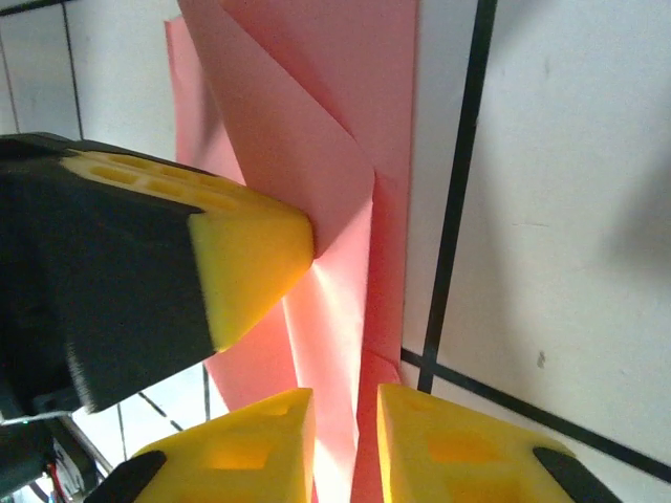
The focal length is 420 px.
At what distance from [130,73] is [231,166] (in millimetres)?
70

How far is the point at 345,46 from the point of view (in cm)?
10.1

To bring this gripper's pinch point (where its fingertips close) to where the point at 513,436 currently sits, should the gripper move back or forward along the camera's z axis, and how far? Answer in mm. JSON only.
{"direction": "back", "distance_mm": 27}

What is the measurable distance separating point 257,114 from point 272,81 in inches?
0.42

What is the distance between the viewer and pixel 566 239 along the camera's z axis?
80mm

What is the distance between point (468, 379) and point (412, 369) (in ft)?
0.050

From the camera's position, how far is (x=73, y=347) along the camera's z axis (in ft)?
0.293

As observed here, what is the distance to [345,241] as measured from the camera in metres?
0.113

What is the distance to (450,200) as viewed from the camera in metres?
0.093

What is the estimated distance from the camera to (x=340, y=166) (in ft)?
0.357

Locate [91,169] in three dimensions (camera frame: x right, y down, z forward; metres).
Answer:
(-0.057, -0.020, 0.096)

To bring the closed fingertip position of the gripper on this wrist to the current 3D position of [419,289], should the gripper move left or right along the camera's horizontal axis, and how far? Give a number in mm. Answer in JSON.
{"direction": "right", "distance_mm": 19}

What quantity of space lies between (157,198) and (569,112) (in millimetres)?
83

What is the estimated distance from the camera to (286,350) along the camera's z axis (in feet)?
0.469

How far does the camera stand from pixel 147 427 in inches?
9.50

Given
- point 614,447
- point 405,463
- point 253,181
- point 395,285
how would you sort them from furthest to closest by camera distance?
point 253,181 → point 395,285 → point 614,447 → point 405,463

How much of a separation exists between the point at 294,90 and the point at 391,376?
0.273ft

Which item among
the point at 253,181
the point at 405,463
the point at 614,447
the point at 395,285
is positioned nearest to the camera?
the point at 405,463

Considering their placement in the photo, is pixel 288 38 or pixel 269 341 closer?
pixel 288 38

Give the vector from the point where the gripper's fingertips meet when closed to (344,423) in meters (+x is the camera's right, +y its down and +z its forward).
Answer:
(0.001, 0.018, 0.035)

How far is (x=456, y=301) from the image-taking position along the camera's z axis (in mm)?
97

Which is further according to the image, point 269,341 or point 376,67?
point 269,341

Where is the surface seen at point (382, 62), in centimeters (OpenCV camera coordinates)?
(1.1, -4.5, 9.5)

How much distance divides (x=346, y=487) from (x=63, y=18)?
0.768 feet

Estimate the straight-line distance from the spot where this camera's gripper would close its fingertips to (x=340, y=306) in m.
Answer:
0.033

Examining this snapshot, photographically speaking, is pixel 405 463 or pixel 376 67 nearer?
pixel 405 463

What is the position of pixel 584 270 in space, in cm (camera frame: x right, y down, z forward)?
(4.8, 0.3, 7.9)
